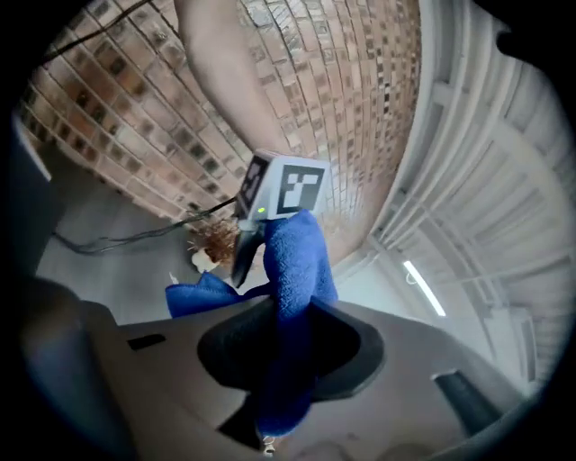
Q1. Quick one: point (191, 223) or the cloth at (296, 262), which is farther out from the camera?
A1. point (191, 223)

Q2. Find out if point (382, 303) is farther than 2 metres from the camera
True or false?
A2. true

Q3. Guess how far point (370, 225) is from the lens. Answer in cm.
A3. 225.2

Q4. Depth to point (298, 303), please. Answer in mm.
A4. 92

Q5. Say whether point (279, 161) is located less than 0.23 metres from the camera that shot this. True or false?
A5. true

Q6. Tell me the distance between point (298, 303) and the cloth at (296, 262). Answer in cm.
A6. 3.1

